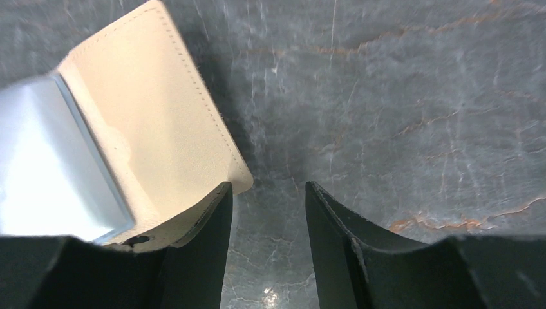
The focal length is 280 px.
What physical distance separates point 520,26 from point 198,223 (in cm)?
22.7

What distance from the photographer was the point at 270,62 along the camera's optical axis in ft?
0.546

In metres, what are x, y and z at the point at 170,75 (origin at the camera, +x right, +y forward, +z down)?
(-0.056, 0.153, -0.044)

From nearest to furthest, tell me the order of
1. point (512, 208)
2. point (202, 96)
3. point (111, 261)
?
point (111, 261) → point (202, 96) → point (512, 208)

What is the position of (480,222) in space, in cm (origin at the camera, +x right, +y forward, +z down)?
(13.6, 17.9, 4.4)

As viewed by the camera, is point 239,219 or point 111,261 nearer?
point 111,261

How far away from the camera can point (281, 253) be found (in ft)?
0.562

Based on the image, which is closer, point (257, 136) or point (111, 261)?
point (111, 261)

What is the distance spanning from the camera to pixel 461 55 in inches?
6.86

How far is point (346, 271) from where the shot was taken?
6.8cm

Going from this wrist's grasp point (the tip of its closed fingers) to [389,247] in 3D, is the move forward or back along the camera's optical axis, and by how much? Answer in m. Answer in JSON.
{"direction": "back", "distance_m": 0.085}

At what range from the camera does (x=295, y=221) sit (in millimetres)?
171

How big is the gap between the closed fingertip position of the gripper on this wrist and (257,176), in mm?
21

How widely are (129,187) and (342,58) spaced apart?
5.90 inches

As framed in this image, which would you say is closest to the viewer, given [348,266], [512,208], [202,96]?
[348,266]

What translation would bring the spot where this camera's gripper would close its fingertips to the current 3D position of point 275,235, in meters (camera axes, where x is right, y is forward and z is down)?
(0.004, 0.021, 0.032)

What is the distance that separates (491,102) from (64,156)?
263mm

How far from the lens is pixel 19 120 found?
0.152m

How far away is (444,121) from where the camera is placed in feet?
0.574

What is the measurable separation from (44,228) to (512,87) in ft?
0.987

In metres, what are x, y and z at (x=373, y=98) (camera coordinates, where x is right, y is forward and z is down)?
(0.063, 0.171, -0.035)

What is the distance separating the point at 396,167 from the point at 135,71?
16.4 centimetres

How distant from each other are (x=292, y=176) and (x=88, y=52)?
0.448 ft

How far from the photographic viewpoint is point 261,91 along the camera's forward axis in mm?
167

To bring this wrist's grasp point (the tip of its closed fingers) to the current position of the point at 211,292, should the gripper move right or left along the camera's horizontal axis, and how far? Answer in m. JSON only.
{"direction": "left", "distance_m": 0.019}

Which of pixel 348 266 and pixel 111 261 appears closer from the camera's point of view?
pixel 111 261

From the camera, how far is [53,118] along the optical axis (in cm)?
15.6
